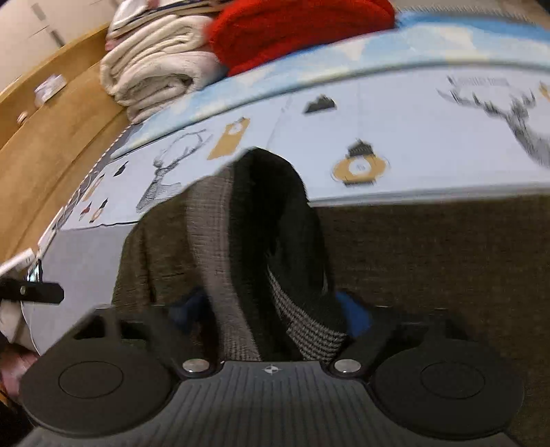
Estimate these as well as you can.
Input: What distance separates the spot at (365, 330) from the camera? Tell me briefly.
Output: The camera is 74 millimetres from the spot at (365, 330).
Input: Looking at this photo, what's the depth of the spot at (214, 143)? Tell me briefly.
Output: Looks like 468 millimetres.
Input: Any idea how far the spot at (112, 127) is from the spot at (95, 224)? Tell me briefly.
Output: approx 743 millimetres
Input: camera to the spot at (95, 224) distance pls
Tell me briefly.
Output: Its depth is about 549 millimetres.
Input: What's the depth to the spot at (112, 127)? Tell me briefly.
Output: I'd say 1000 millimetres.
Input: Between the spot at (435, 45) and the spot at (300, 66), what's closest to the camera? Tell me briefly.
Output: The spot at (435, 45) is the nearer one.
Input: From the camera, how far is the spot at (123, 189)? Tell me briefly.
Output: The depth is 573 millimetres.
